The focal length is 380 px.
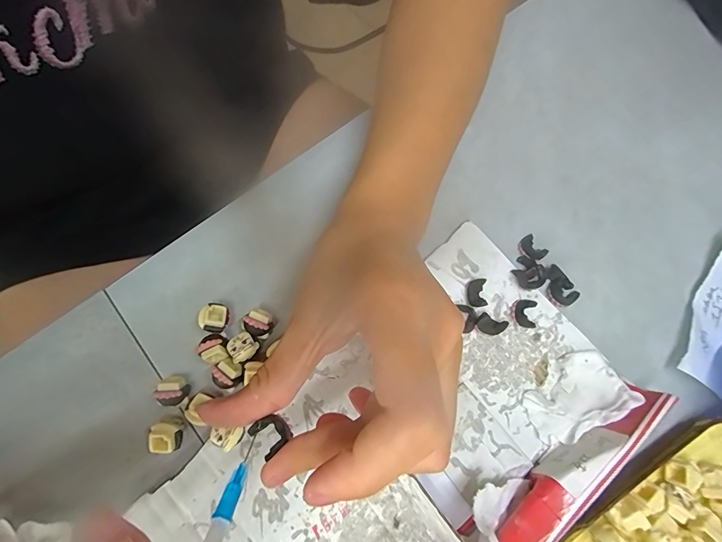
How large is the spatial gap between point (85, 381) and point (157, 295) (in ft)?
0.19

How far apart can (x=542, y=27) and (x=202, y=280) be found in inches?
11.82

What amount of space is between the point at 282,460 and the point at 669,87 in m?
0.34

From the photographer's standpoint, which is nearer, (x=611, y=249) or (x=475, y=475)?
(x=475, y=475)

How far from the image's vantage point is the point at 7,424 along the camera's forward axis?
0.20 m

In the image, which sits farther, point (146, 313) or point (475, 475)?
point (146, 313)

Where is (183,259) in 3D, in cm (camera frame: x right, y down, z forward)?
(-10.8, -0.7, 23.0)

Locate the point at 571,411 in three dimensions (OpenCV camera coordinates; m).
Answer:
(0.109, 0.073, 0.196)

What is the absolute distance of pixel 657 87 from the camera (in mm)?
262

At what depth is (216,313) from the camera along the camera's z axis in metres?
0.21

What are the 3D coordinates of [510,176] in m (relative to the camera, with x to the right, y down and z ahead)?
(0.097, -0.061, 0.244)

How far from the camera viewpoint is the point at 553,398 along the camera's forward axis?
0.20m

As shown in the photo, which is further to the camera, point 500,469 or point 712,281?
point 712,281

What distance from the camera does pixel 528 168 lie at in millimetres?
248

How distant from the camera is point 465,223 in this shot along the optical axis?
228 millimetres

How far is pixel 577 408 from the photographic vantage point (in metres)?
0.20

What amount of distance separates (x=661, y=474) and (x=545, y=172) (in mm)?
178

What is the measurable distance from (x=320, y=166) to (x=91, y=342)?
167mm

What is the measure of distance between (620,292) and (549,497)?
125 mm

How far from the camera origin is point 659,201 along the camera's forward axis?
9.37 inches

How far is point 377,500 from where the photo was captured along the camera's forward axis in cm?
18.7
